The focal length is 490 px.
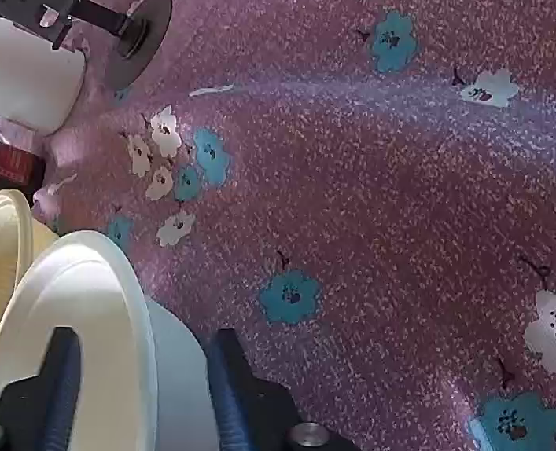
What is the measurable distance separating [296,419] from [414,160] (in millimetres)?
82

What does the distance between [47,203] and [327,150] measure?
0.863 feet

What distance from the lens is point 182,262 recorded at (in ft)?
0.682

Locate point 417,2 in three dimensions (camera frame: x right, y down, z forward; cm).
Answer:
(5.4, -7.6, 15.5)

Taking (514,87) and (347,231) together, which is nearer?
(514,87)

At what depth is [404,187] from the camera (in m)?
0.140

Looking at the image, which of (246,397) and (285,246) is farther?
(285,246)

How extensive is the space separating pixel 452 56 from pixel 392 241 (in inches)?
2.43

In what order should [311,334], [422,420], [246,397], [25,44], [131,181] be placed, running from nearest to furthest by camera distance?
[246,397] < [422,420] < [311,334] < [131,181] < [25,44]

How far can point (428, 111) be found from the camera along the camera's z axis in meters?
0.137

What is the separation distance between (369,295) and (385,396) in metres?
0.031

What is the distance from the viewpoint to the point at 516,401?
10.5 centimetres

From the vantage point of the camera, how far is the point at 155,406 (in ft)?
0.374

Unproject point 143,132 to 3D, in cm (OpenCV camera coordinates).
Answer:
(-6.9, -4.9, 24.1)

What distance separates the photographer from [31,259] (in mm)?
233

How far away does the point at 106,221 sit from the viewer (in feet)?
0.869

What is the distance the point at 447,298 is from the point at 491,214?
25mm

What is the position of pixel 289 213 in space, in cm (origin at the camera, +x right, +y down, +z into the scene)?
(0.4, -0.4, 17.4)

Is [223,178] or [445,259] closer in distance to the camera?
[445,259]

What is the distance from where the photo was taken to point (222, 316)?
183mm

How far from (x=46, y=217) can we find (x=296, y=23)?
247 mm

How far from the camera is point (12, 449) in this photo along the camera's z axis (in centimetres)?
6.8

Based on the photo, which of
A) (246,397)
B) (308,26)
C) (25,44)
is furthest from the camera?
(25,44)
